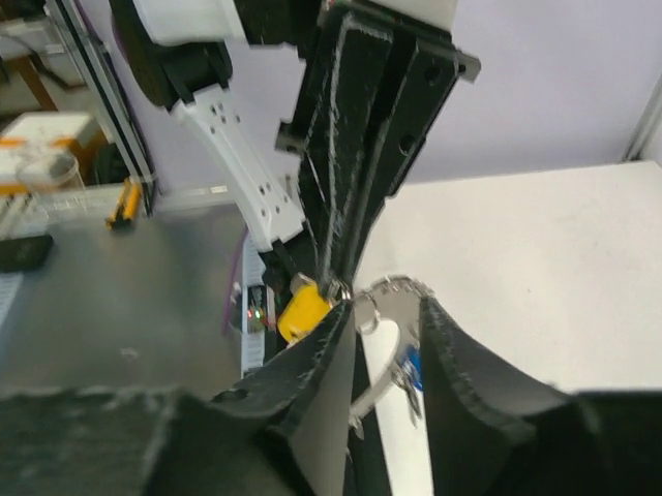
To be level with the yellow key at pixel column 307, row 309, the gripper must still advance 4 cm.
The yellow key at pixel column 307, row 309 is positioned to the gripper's left.
